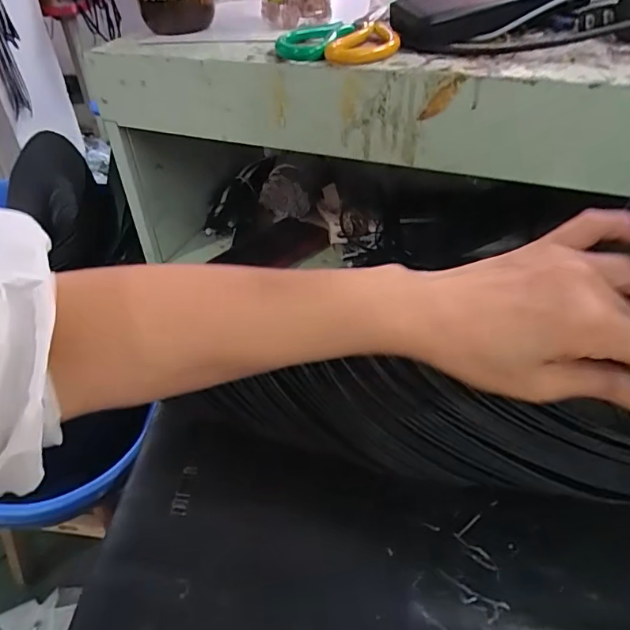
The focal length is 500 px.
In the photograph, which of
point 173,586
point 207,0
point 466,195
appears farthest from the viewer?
point 466,195

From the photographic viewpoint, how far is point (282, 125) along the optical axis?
1.424 feet

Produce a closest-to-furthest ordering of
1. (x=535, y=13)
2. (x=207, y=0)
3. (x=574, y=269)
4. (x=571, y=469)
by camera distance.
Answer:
(x=574, y=269) < (x=571, y=469) < (x=535, y=13) < (x=207, y=0)

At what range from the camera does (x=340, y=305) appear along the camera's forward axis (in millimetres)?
253

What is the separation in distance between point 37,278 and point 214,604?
0.26 m

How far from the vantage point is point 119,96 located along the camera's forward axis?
0.48m

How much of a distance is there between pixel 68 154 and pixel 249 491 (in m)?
0.71

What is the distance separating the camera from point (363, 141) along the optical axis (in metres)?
0.41

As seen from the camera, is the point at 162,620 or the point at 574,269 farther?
the point at 162,620

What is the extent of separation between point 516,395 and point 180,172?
0.49 metres

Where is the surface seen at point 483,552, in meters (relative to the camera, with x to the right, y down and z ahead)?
(0.121, 0.170, 0.393)

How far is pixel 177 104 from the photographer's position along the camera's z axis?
451 mm

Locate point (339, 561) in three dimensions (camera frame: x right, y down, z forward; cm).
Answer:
(1.7, 17.7, 38.5)

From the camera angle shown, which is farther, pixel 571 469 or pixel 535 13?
pixel 535 13

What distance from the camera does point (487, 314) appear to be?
0.24 metres

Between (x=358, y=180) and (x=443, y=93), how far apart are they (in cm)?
29.9

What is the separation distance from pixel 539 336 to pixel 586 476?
0.15 metres

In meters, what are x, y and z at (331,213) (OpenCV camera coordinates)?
(0.021, -0.138, 0.671)

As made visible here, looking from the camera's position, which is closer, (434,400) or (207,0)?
(434,400)

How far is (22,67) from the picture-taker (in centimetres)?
200.0

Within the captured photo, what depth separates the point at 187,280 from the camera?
10.54 inches

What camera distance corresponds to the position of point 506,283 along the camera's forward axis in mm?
249

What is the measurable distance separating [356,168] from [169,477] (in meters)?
0.43
